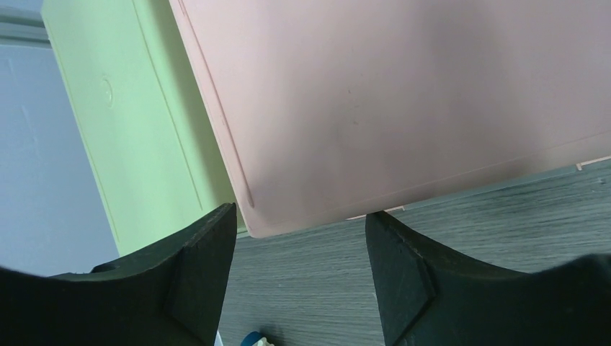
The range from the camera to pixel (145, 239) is 0.254 meters.
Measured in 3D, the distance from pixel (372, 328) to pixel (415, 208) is 0.102 meters.
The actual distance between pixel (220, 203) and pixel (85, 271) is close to 0.297 meters.
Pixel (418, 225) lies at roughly 0.190 meters from the camera.
